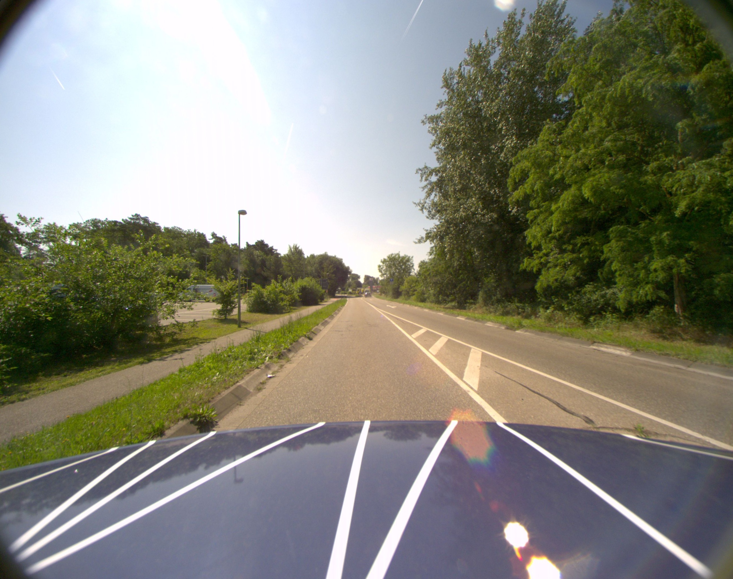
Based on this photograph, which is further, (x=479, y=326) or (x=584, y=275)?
(x=584, y=275)

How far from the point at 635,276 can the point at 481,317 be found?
303 inches

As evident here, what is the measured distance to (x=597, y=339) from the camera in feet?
25.5

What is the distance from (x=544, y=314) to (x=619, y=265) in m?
4.90

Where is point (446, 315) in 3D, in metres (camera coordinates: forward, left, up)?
(16.98, -5.21, -1.49)

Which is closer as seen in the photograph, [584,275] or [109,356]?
[109,356]

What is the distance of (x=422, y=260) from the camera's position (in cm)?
5926

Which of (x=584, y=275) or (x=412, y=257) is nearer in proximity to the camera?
(x=584, y=275)

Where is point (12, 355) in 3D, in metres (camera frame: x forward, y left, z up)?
(5.59, 7.70, -1.37)

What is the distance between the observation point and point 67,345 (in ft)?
25.6

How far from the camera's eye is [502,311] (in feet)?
54.8

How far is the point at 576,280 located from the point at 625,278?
7.56 metres

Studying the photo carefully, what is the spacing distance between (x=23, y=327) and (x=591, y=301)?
20.7 meters

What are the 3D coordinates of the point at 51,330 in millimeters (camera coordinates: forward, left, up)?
(7067, 8677, -1037)

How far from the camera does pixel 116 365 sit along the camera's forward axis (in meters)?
7.21

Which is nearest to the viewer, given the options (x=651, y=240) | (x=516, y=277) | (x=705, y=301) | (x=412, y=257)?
(x=651, y=240)

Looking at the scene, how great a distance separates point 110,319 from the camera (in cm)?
894

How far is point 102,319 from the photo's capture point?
9.14 m

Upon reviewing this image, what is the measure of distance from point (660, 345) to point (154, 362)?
46.5ft

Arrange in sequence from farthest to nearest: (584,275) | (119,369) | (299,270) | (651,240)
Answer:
(299,270) > (584,275) > (651,240) > (119,369)

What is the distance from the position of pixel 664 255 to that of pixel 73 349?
17.2m

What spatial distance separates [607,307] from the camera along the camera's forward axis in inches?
482

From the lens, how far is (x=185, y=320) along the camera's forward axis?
16.7 m
